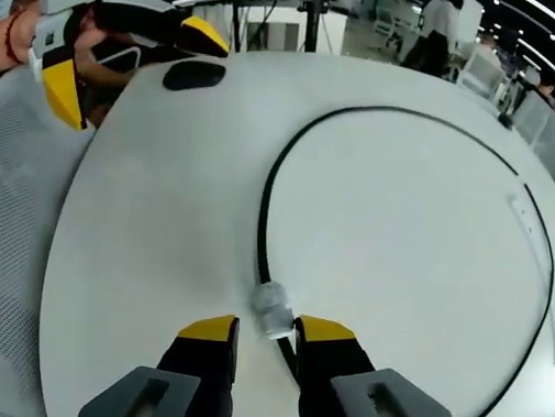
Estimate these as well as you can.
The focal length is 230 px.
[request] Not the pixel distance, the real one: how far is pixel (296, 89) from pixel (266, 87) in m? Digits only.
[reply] 0.043
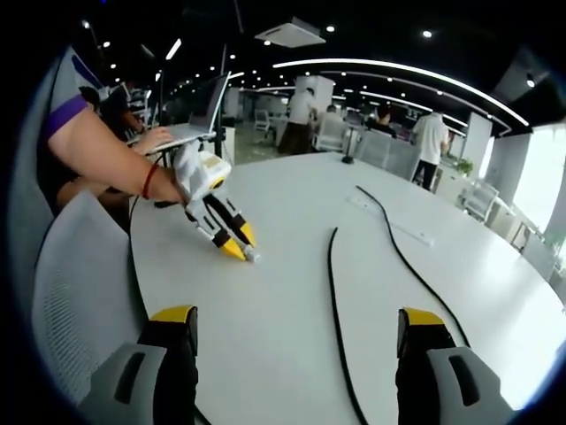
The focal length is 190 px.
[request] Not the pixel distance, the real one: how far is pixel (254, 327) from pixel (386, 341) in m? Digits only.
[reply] 0.189
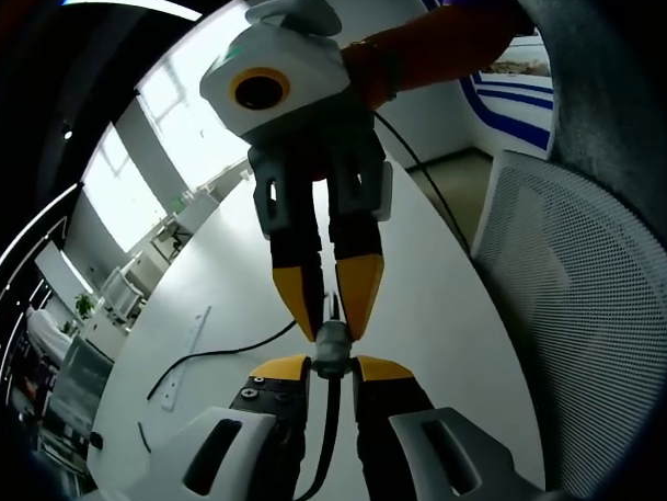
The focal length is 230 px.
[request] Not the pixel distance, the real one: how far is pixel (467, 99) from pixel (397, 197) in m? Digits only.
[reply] 2.090
